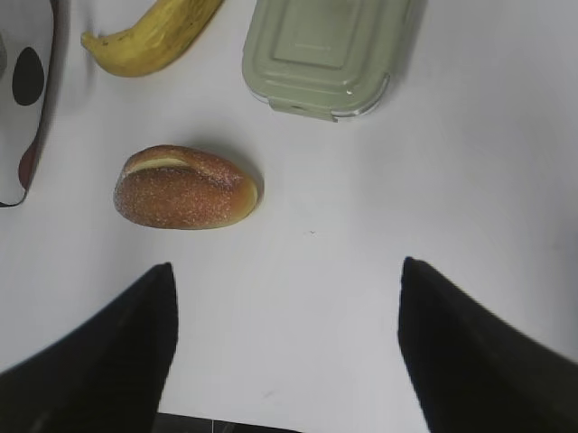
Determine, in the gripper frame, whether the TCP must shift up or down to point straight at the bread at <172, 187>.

down

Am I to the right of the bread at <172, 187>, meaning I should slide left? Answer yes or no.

Yes

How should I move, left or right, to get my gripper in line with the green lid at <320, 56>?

right

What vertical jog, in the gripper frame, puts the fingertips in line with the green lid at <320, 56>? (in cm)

up by 4.0

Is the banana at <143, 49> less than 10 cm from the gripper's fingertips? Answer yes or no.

No

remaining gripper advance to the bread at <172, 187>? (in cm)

18.7

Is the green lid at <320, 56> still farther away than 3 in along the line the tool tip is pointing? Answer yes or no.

Yes

